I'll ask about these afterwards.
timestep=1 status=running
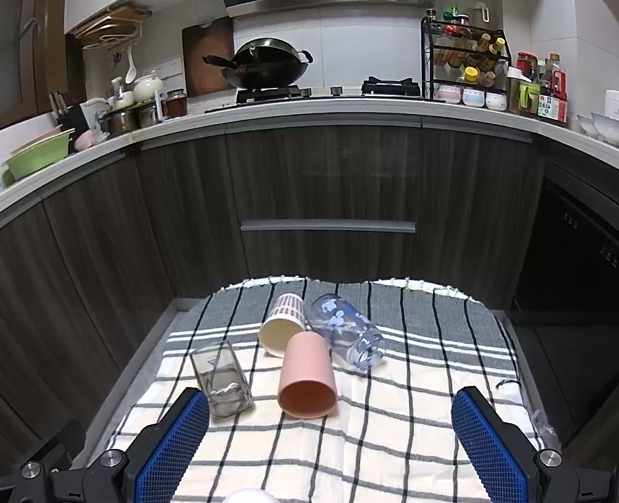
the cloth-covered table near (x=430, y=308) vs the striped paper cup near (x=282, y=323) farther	The cloth-covered table.
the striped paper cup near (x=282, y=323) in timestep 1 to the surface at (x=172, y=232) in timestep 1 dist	88.9 centimeters.
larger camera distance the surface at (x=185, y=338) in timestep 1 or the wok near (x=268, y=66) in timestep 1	The wok near (x=268, y=66) in timestep 1.
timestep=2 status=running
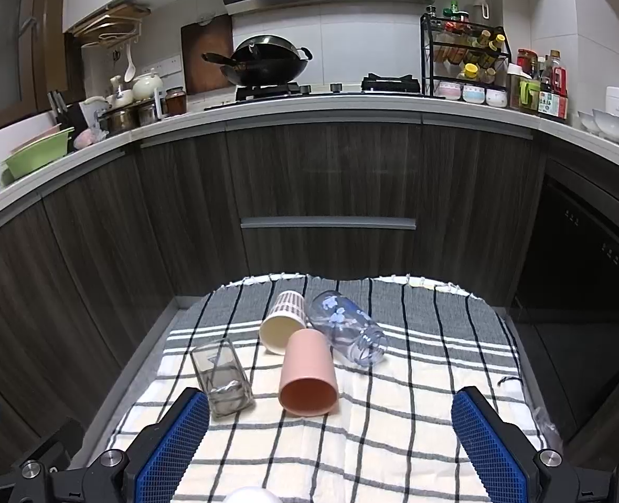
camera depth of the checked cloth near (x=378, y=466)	30.0 centimeters.
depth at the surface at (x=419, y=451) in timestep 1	31.3 centimeters.
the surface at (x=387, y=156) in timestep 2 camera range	91.6 centimeters.
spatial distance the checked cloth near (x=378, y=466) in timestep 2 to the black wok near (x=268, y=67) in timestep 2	116.8 centimeters.
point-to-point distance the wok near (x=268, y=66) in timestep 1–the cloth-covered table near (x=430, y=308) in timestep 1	94.9 centimeters.
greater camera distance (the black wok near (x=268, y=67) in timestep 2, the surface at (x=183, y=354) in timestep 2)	The black wok near (x=268, y=67) in timestep 2.
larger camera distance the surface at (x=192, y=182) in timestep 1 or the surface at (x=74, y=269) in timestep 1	The surface at (x=192, y=182) in timestep 1.
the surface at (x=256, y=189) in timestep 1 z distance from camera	104.2 centimeters.
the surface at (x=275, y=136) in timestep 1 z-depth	94.2 centimeters.
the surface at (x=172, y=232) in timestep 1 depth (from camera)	117.3 centimeters.
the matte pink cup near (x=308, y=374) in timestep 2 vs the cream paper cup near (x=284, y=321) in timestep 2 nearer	The matte pink cup.
